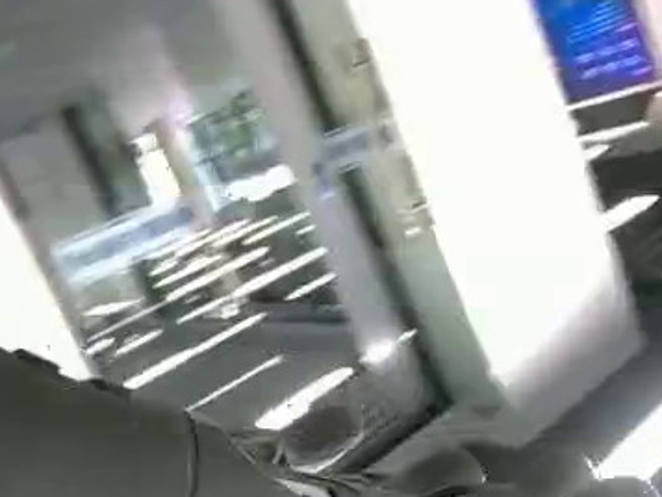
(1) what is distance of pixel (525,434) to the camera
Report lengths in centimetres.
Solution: Approximately 321.1 cm.
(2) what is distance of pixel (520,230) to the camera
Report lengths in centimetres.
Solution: Approximately 325.0 cm.
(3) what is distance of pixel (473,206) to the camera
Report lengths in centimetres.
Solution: Approximately 313.5 cm.
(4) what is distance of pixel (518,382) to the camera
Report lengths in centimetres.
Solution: Approximately 319.9 cm.
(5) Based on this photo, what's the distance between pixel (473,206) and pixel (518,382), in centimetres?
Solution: About 74.4 cm apart.
